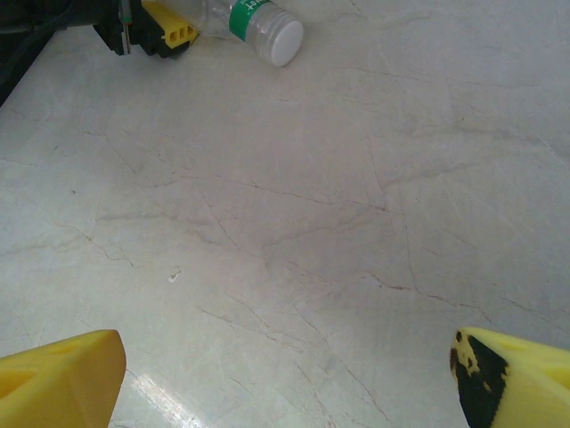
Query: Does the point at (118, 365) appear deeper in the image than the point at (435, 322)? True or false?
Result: false
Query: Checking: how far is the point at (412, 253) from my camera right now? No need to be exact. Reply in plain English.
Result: 23 centimetres or so.
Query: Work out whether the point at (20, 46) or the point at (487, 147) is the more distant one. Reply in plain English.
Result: The point at (20, 46).
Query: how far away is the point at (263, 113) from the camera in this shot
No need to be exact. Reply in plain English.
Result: 29 centimetres, roughly.
